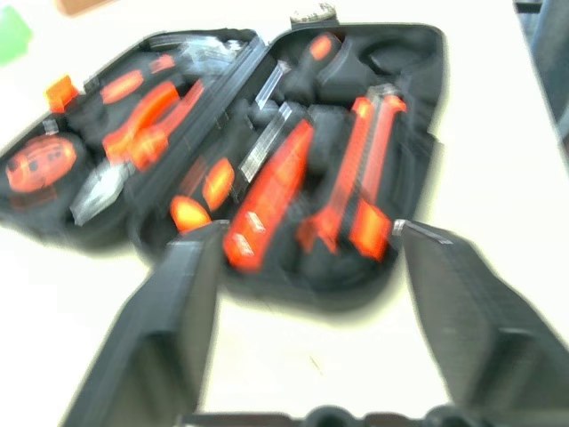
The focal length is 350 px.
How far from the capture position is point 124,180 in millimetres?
216

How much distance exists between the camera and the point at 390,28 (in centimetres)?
26.4

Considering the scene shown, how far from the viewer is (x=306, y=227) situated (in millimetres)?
176

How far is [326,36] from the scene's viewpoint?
0.285m

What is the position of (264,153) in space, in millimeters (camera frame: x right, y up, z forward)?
(-12, 39, 220)

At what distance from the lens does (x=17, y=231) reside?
0.234 m

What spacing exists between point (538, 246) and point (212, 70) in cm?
25.7

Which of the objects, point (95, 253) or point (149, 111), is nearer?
point (95, 253)

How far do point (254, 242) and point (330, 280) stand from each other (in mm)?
41

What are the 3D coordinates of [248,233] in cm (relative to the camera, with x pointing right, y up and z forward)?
(-1.7, -0.9, 17.5)

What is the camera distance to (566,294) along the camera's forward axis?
14.4 cm

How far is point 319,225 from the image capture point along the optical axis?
0.568 feet

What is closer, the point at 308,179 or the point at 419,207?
the point at 419,207

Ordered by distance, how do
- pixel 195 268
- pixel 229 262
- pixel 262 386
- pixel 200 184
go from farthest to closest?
pixel 200 184 → pixel 229 262 → pixel 262 386 → pixel 195 268

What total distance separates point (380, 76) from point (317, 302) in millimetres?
177

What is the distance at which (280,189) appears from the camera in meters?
0.191

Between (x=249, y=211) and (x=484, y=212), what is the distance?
0.122m

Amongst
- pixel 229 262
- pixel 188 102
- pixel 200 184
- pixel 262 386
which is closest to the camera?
pixel 262 386

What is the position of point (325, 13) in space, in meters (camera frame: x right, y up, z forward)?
(0.038, 0.181, 0.313)

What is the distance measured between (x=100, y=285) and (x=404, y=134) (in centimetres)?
19.1

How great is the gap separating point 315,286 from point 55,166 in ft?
0.646

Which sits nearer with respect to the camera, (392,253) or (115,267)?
(392,253)

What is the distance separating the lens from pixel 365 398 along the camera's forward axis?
0.435 ft
